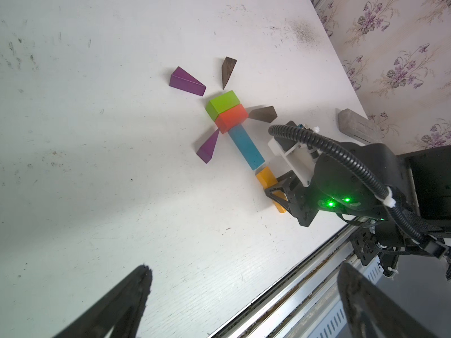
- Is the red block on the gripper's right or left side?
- left
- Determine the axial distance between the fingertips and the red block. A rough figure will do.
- ~31 cm
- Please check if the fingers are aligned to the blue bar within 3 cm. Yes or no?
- no
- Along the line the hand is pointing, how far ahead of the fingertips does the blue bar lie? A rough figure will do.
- ~29 cm
